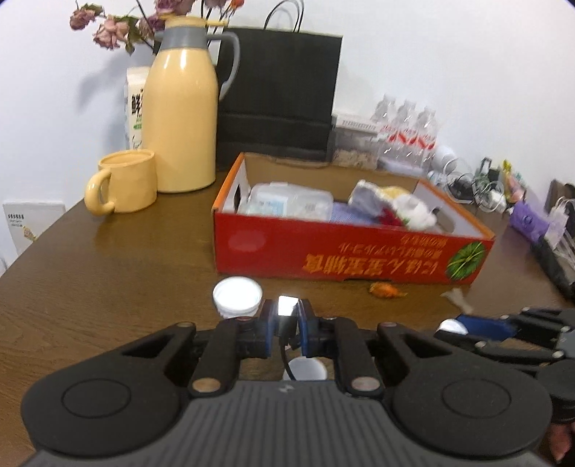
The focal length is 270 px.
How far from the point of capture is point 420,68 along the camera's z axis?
1.895ft

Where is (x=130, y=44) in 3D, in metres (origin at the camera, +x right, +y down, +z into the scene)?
(-0.312, -0.380, 0.375)

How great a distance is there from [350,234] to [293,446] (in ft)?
0.722

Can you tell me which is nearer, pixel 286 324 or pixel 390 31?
pixel 286 324

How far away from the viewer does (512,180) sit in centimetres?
67.7

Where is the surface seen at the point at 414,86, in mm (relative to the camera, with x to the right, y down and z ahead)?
(346, -404, 604)

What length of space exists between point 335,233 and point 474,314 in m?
0.194

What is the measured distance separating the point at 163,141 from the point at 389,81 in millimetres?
572

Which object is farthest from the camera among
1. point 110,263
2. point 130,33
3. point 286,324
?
point 130,33

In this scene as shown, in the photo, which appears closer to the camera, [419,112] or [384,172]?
[384,172]

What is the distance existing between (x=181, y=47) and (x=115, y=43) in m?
0.154

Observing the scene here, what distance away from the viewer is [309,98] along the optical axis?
1.701ft

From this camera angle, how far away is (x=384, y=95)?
60.0cm

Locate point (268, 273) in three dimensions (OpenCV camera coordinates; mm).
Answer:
(-19, 40, 269)

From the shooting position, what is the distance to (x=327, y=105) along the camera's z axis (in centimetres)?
52.3

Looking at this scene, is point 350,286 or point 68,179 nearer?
point 350,286

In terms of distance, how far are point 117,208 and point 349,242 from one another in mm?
336

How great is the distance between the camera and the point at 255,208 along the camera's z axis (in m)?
0.285

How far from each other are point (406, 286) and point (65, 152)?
3.123 feet

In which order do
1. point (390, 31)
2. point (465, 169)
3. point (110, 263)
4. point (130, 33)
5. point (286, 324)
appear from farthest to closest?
point (465, 169) → point (390, 31) → point (130, 33) → point (110, 263) → point (286, 324)

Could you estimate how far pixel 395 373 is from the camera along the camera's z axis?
0.071m

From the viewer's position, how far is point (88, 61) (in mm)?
495

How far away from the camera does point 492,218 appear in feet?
1.871
